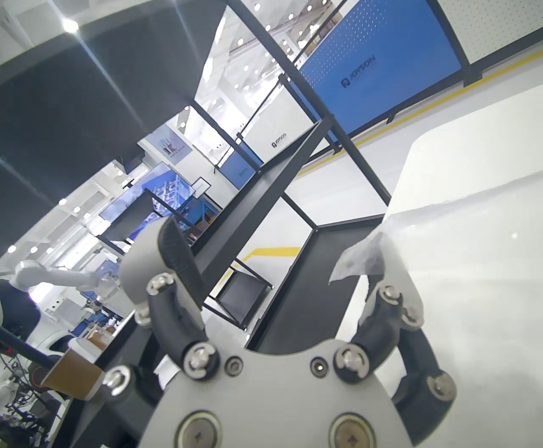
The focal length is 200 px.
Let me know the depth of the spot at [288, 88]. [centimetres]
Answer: It's about 236 cm away.
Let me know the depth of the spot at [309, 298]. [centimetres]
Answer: It's about 62 cm away.
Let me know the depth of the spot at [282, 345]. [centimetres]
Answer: It's about 56 cm away.
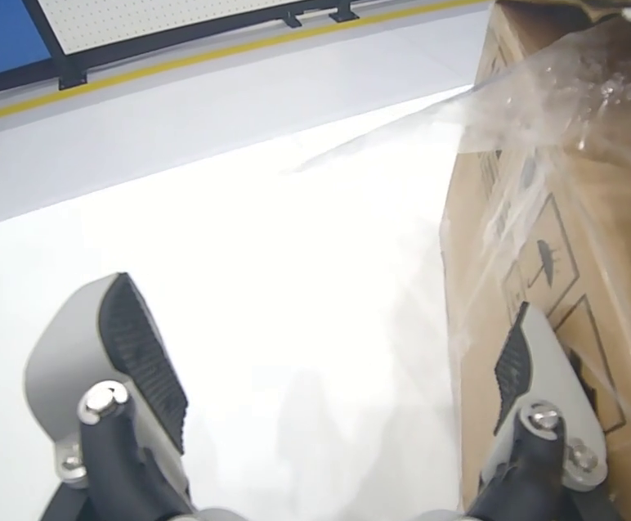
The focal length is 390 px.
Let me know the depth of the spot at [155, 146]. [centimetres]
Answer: It's about 159 cm away.
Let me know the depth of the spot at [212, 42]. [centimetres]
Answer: It's about 218 cm away.
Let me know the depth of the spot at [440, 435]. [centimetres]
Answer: It's about 22 cm away.
